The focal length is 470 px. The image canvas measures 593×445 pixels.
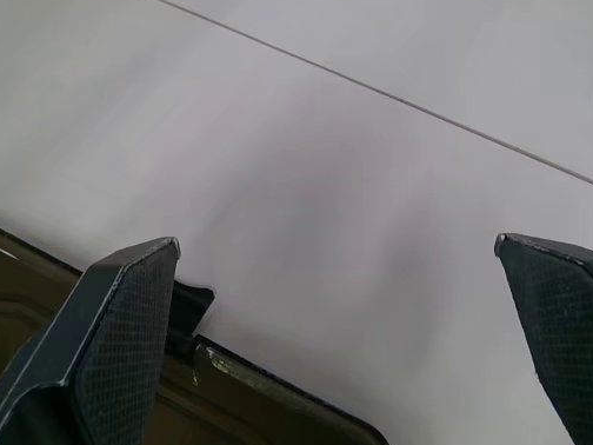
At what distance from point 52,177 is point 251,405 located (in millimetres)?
143

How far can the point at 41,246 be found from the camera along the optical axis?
0.196 metres

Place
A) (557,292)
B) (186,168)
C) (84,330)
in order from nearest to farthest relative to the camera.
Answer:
(84,330) → (557,292) → (186,168)

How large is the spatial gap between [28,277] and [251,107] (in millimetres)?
130

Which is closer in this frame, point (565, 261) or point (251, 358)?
point (565, 261)

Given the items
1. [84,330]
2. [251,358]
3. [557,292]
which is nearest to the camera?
[84,330]

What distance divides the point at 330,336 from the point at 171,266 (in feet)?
0.305

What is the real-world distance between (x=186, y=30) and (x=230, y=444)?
222 millimetres

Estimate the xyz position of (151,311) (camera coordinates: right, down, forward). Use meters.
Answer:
(-0.027, 0.016, 0.083)

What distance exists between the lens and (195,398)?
0.529 feet

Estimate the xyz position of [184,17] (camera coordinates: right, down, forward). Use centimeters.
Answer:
(-6.7, -12.2, 27.2)

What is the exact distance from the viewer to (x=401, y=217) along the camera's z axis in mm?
203

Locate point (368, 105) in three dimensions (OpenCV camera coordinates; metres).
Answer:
(0.036, -0.059, 0.238)

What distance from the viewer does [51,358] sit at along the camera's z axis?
5.7 centimetres

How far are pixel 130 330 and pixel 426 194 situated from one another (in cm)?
16.4

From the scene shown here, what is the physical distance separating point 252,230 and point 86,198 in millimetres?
79

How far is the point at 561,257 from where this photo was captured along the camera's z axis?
0.082m

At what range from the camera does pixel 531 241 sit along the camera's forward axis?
0.309 feet

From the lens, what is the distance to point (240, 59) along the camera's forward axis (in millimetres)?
254

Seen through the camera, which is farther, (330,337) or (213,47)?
(213,47)

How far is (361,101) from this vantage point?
0.783ft

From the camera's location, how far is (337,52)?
10.10 inches

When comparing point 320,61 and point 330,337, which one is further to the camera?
point 320,61
